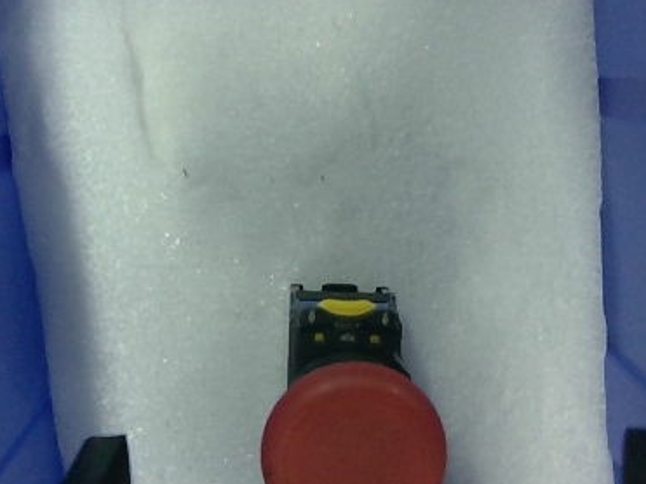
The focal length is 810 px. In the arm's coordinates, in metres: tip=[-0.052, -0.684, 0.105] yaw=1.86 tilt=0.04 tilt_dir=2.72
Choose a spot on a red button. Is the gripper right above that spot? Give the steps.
Red button: pixel (354, 443)
Where the gripper would land: (367, 441)
Offset right in the picture ≈ -0.003 m
Offset up in the picture ≈ 0.000 m
Picture right, in the arm's axes = (cos(yaw), sin(yaw)) = (cos(1.86), sin(1.86)) = (-0.285, 0.958)
Picture up, in the arm's axes = (-sin(yaw), cos(yaw)) = (-0.958, -0.285)
Move = offset right × picture right + offset up × picture up = -0.003 × (-0.285, 0.958) + 0.000 × (-0.958, -0.285) = (0.001, -0.003) m
New position = tip + move = (-0.052, -0.684) + (0.001, -0.003) = (-0.051, -0.687) m
Distance to move = √(0.001² + (-0.003)²) = 0.003 m
Lined up (within 0.02 m)? 0.003 < 0.02, so yes
